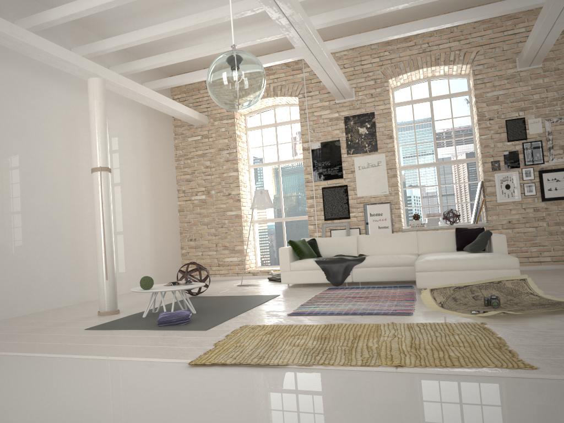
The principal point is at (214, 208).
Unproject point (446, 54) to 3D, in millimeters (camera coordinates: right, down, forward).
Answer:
(4298, -2859, 9072)

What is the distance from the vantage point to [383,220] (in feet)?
30.9

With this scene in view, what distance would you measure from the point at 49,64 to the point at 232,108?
3974 mm

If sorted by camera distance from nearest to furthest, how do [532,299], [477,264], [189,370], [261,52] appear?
[189,370]
[532,299]
[477,264]
[261,52]

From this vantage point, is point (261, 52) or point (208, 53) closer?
point (208, 53)

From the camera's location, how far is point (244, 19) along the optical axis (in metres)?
8.79

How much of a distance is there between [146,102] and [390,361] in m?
7.06

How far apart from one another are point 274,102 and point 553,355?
8505 millimetres

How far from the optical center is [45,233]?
741 cm

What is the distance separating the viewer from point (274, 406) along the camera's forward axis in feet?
8.33

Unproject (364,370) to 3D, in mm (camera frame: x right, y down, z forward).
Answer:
(941, 1012, 3068)

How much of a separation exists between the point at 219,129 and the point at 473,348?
8.25 m

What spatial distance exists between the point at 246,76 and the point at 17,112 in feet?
14.8

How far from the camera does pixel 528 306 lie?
4.81 m

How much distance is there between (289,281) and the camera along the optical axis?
26.3ft

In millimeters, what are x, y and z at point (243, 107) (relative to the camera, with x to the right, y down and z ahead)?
(237, -837, 4036)

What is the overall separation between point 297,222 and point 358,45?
393cm

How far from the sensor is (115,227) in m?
9.03

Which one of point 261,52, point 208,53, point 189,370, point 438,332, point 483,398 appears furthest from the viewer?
point 261,52

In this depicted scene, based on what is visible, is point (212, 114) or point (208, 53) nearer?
point (208, 53)

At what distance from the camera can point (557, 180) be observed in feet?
27.3

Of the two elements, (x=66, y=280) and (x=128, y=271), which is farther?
(x=128, y=271)

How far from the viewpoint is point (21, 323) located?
6.07 meters
